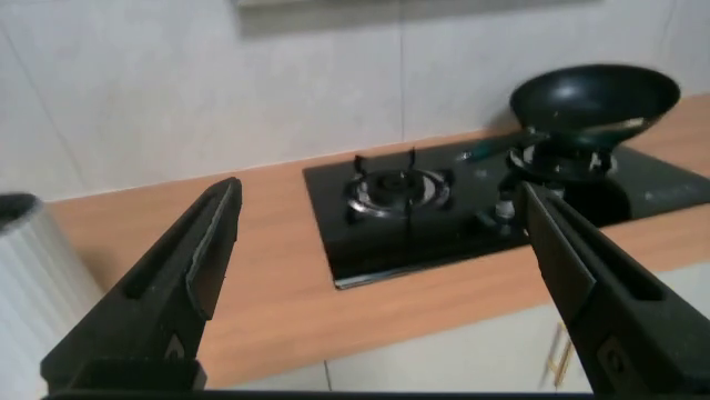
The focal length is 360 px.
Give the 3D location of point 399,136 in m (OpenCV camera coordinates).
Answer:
(0.135, -0.182, 1.032)

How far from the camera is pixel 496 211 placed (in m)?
0.641

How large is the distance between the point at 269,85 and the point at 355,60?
217 mm

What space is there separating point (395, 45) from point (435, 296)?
25.55 inches

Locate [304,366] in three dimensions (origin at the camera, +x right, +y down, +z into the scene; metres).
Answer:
(-0.056, 0.193, 0.420)

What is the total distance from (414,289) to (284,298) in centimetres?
18.1

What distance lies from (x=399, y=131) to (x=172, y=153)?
0.595 metres

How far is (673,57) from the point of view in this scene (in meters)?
1.100

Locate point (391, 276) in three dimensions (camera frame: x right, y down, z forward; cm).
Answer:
(5.6, 11.1, 52.7)

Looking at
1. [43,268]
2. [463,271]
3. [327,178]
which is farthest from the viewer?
[327,178]

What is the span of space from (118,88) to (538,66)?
3.509 feet

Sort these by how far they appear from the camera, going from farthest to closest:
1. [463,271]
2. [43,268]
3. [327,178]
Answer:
1. [327,178]
2. [463,271]
3. [43,268]

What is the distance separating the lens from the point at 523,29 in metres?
0.948

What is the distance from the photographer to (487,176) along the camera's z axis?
744 mm

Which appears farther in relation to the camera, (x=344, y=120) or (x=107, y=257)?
(x=344, y=120)

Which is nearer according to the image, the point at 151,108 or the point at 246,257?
the point at 246,257

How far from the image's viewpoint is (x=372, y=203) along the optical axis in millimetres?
684

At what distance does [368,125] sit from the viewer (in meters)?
0.985

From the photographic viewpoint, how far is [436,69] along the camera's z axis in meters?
0.952

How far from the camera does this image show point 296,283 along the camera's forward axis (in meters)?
0.527

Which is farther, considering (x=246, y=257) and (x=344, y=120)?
(x=344, y=120)

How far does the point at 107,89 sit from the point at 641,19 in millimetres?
1405

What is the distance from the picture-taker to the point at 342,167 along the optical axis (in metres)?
0.822
